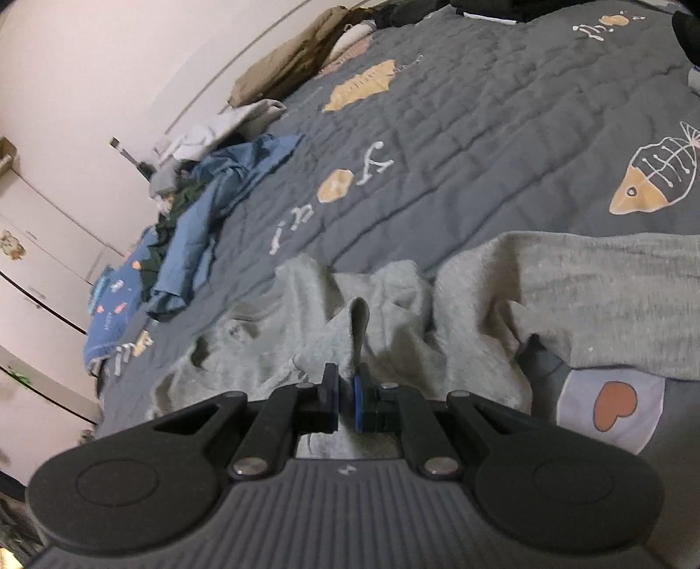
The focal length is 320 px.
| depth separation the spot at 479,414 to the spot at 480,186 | 7.0 in. |
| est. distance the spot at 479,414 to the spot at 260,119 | 42.6 in. |
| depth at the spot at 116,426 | 20.3 in. |
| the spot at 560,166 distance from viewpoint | 8.0 in. |
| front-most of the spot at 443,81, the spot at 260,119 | The spot at 443,81. |
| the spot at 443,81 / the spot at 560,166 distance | 11.6 in. |
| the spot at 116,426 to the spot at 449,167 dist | 29.2 in. |
